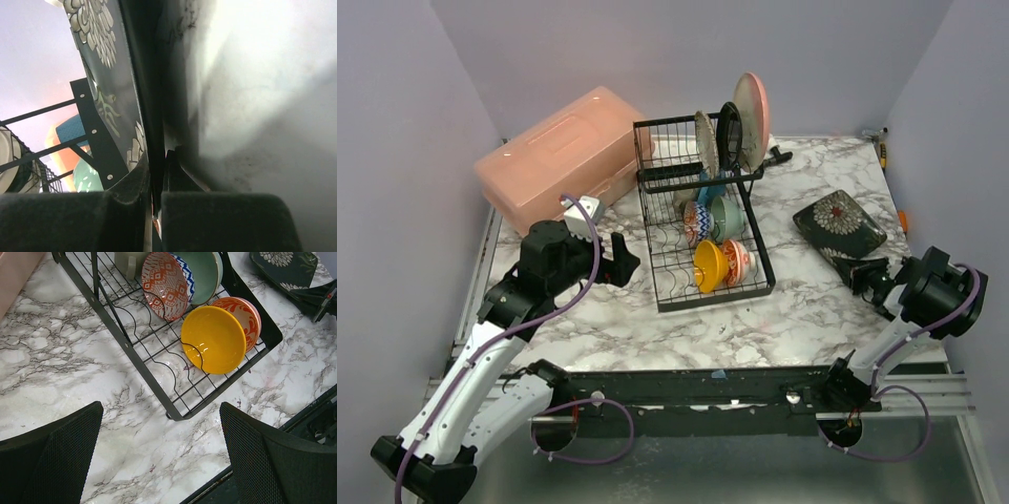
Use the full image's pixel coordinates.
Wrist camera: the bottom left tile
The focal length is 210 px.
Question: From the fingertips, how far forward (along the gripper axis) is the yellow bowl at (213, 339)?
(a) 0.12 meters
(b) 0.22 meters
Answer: b

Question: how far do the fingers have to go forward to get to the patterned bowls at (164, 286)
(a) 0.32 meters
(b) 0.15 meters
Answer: a

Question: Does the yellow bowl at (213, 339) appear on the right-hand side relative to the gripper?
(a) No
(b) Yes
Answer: b

